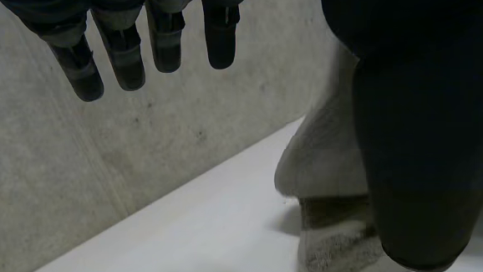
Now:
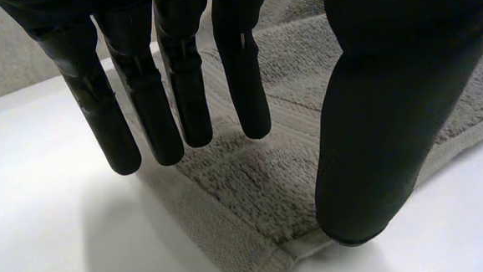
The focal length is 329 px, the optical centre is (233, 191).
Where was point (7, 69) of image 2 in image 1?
out of view
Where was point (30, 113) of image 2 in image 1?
out of view
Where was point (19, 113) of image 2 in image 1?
out of view
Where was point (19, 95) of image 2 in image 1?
out of view
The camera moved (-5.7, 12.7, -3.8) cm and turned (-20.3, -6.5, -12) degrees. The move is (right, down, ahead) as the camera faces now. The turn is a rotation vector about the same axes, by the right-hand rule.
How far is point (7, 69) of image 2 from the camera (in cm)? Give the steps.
Match in image 1: out of view, so can't triangulate
Depth by eye ≈ 54.4 cm
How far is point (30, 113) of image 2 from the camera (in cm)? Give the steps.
Match in image 1: out of view, so can't triangulate
Depth by eye ≈ 44.9 cm
